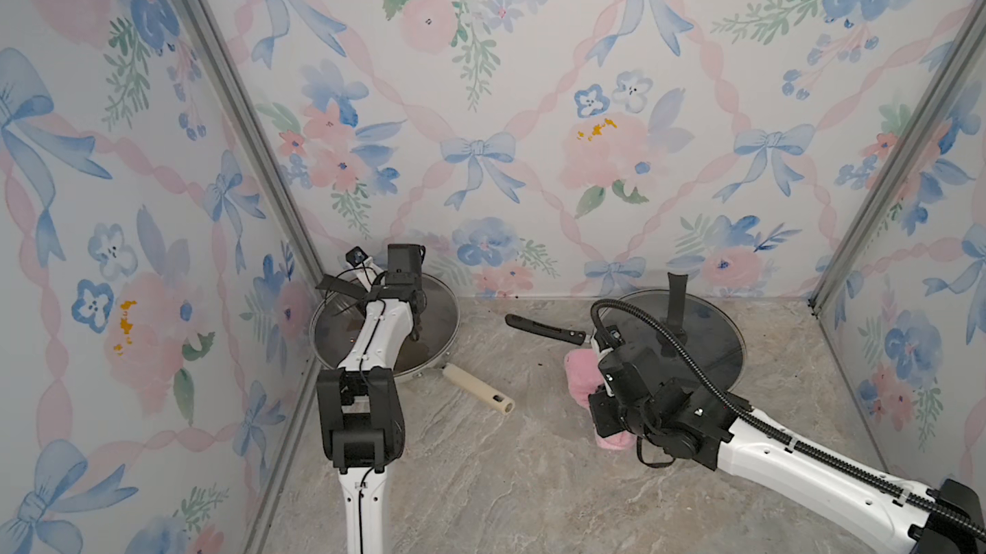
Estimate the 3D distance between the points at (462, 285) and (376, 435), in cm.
64.3
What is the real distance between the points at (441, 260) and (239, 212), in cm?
40.7
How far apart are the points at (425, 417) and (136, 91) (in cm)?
66.4
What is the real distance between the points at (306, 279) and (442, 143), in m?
0.469
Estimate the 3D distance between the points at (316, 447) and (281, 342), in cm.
24.1
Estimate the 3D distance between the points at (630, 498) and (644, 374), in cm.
42.3
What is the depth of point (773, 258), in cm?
118.1
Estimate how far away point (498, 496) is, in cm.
92.7
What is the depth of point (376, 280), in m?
0.876
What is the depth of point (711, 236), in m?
1.135
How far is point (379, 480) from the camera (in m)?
0.660
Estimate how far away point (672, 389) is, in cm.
59.9
